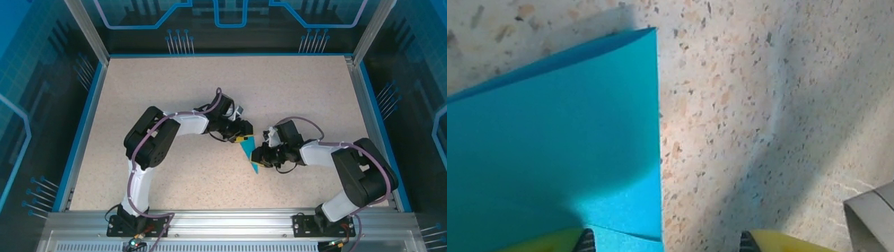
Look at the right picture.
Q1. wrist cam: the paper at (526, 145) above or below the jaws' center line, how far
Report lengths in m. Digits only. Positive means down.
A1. -0.030

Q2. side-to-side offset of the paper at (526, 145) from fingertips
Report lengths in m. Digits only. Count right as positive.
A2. -0.024

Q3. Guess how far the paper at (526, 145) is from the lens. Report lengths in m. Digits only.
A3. 0.075

